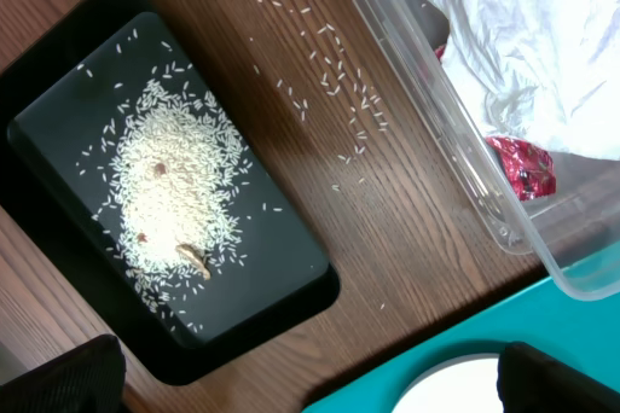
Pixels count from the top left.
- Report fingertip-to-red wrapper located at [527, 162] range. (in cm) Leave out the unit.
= 25.4
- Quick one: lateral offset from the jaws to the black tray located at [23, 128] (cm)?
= left 23.6
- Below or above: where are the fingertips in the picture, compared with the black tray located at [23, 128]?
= below
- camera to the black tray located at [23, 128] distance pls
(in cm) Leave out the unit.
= 31.6
